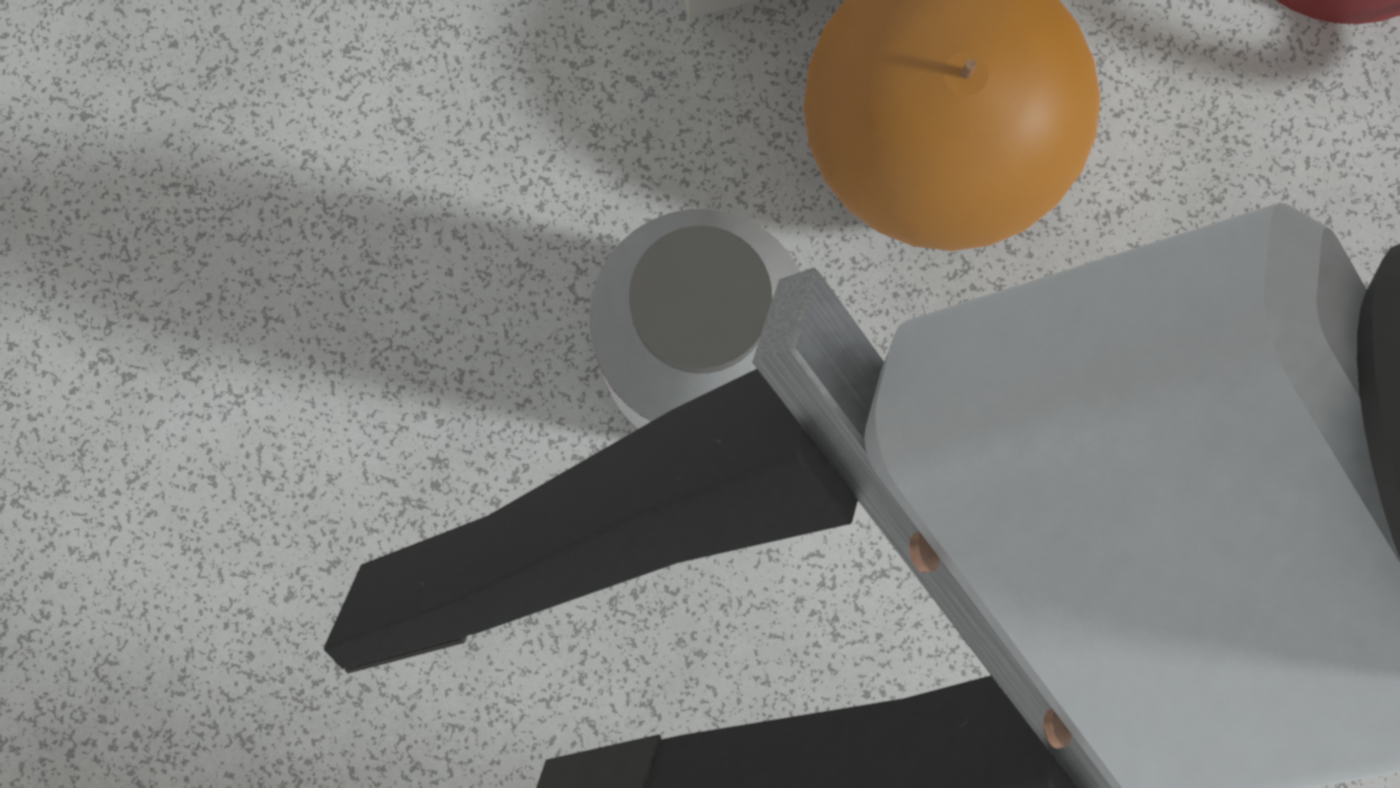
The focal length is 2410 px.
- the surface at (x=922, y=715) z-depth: 13.0 inches.
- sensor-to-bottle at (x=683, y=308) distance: 19.8 inches.
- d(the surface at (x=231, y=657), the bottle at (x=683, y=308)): 7.5 inches.
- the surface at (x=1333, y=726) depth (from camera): 11.2 inches.
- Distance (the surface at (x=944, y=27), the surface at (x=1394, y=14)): 5.5 inches.
